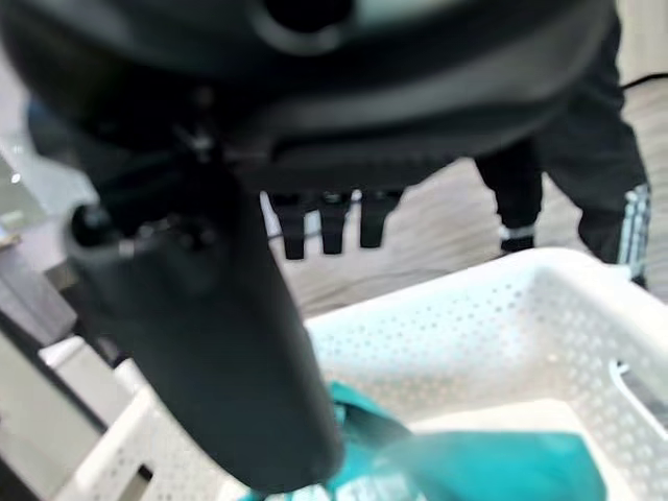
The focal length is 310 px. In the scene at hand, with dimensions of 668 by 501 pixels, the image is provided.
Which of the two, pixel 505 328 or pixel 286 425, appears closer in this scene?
pixel 286 425

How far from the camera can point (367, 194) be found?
0.319 feet

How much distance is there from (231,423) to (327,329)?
0.172 metres

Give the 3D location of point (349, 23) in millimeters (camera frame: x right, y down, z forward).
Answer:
(2, -31, 41)

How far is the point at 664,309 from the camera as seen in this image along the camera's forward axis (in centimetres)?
13.5

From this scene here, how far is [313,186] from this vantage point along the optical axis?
69mm

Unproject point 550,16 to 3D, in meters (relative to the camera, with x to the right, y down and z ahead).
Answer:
(0.028, -0.032, 0.040)

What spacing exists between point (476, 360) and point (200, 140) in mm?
236

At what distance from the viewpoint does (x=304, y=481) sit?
9.6 cm

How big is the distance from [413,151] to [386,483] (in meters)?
0.189

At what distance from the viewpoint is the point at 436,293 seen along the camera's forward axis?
21.9 centimetres

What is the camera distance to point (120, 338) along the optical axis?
0.065m

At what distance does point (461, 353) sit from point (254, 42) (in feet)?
0.776

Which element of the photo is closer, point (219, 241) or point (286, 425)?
point (219, 241)

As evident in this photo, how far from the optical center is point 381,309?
0.233m

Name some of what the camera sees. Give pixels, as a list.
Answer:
- teal cloth [491,459]

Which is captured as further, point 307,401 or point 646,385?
point 646,385

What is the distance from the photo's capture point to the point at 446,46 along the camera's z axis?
0.140 ft
